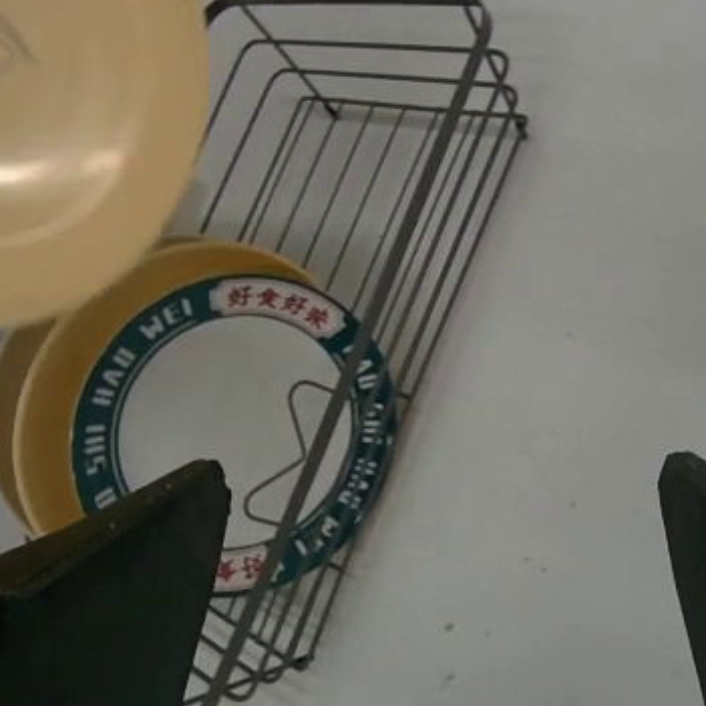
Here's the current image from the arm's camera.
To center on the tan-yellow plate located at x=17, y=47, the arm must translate left.
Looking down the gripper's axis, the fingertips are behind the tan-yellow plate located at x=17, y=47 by 19.9 cm.
